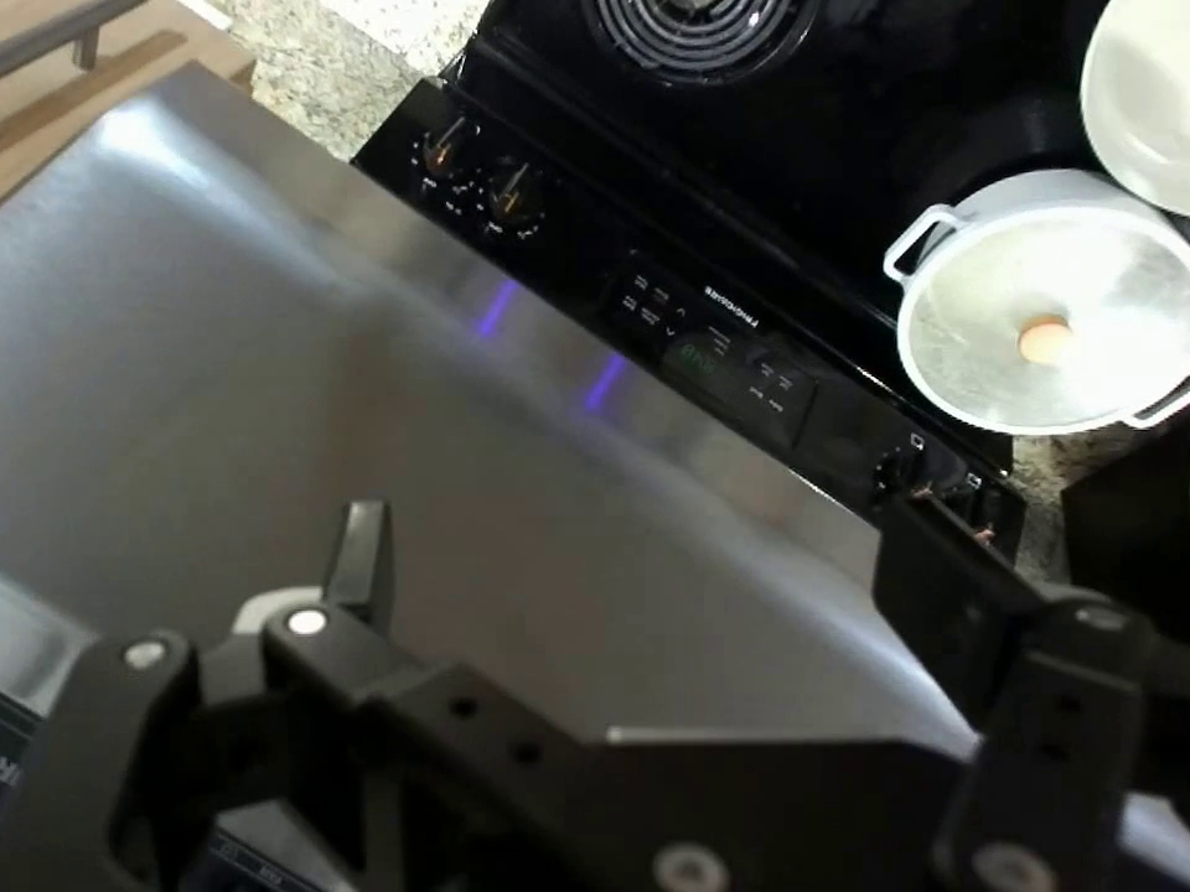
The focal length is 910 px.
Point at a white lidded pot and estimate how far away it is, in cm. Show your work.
Location: (1055, 302)
Endpoints: (1032, 171), (1074, 431)
Size in pixels = √((1074 - 1032)² + (431 - 171)²) = 263 px
Physical size ≈ 25.3 cm
Distance = focal length × physical size / size in pixels = 910 × 25.3 / 263 = 87.5 cm
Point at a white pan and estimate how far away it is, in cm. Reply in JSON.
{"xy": [1186, 98], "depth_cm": 78.6}
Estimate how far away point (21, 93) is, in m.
0.400
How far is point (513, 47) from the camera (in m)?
0.981
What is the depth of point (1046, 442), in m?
1.130
